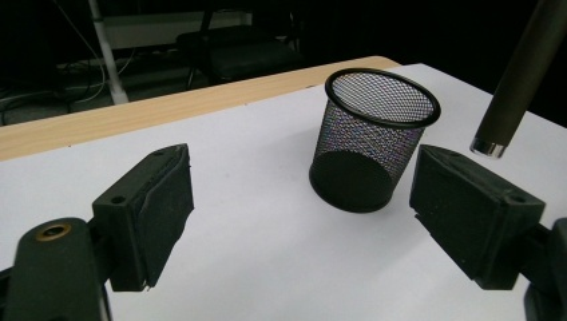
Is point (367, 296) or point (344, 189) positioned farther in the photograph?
point (344, 189)

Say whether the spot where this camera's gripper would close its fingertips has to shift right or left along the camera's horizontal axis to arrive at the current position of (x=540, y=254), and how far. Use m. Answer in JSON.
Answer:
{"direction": "right", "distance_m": 0.047}

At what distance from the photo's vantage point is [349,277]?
21.4cm

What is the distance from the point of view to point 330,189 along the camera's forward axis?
0.259 m

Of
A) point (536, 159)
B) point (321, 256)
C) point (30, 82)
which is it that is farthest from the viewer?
point (30, 82)

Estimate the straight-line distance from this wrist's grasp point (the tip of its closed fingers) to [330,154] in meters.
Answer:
0.134

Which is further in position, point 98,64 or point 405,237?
point 98,64

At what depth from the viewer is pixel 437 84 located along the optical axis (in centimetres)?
49.2

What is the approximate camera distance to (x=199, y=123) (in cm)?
34.0

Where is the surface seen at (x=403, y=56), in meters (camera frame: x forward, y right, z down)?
(1.110, 0.460, -0.399)

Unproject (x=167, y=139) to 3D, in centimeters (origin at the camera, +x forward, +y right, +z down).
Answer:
(31.2, -12.4, -2.3)

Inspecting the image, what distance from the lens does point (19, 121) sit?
128.7 centimetres

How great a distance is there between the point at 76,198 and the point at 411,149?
274mm

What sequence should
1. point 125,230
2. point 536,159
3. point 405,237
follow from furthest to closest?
1. point 536,159
2. point 405,237
3. point 125,230

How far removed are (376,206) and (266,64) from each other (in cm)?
88.1

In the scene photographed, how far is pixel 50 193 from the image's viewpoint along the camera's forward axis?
24.0 cm

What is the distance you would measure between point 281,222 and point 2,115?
1.657 meters

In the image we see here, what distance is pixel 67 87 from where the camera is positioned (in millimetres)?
1526

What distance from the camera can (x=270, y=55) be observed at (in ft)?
3.538

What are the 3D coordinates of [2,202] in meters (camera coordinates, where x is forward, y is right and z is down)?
(0.229, -0.223, 0.033)

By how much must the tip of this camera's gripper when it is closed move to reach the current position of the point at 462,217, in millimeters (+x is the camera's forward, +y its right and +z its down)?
(-31, 40, 14)

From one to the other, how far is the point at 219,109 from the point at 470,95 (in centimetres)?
40.4

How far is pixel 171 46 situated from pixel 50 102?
0.810 metres

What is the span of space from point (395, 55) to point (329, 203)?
3.509ft

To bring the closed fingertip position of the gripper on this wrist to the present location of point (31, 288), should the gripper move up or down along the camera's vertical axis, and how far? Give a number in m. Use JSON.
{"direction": "down", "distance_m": 0.020}

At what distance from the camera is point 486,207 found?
0.073 metres

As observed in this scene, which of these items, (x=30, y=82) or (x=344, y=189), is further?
(x=30, y=82)
